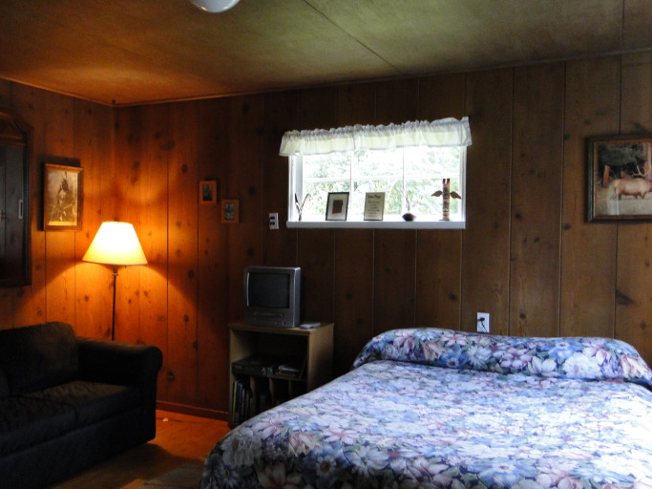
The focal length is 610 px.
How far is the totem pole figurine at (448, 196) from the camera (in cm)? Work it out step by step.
Edge pixels: (449, 178), (444, 221)
Real span: about 26.0 cm
Span in pixels = sqrt((449 - 444)^2 + (221 - 178)^2) = 43 px
Depth = focal length * real span / span in pixels = 610 * 26.0 / 43 = 368.8 cm
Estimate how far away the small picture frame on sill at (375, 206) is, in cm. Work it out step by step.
Edge pixels: (374, 191), (374, 221)
Real span: about 18.9 cm
Span in pixels = 221 - 191 = 30 px
Depth = focal length * real span / span in pixels = 610 * 18.9 / 30 = 384.3 cm
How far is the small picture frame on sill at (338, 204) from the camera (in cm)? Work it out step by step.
Edge pixels: (337, 191), (337, 220)
Real span: about 19.2 cm
Span in pixels = 220 - 191 = 29 px
Depth = focal length * real span / span in pixels = 610 * 19.2 / 29 = 403.9 cm
